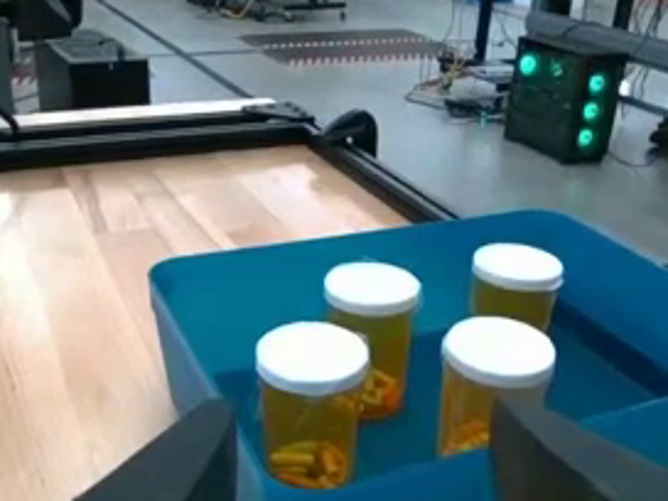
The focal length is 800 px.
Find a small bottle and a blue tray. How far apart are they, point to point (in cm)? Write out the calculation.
Small bottle: pixel (372, 291), depth ≈ 37.2 cm
Blue tray: pixel (661, 354), depth ≈ 41.8 cm
Offset in the image plane ≈ 15.9 cm
Depth offset = 41.8 - 37.2 = 4.6 cm
Total distance = √(offset in the image plane² + depth offset²) = √(15.9² + 4.6²) = 16.6 cm
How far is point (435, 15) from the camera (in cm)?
454.0
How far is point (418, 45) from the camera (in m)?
4.098
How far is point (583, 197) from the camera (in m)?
2.750
